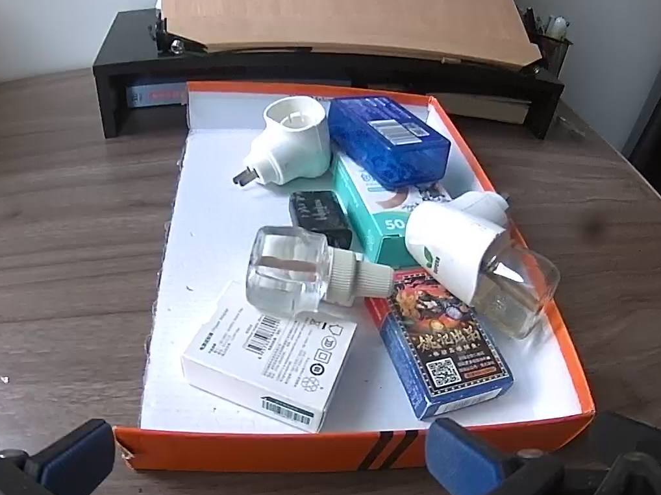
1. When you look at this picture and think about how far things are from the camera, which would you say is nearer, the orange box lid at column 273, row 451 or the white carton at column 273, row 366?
The orange box lid is in front.
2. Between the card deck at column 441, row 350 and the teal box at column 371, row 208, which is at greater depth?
The teal box is further away.
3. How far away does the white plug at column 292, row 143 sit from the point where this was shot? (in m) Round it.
0.34 meters or so.
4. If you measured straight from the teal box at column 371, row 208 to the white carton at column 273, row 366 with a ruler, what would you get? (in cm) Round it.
About 14 centimeters, straight-line.
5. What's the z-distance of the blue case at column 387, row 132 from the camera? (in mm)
About 319 millimeters from the camera.
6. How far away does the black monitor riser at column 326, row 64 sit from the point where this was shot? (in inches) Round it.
Maybe 16 inches.
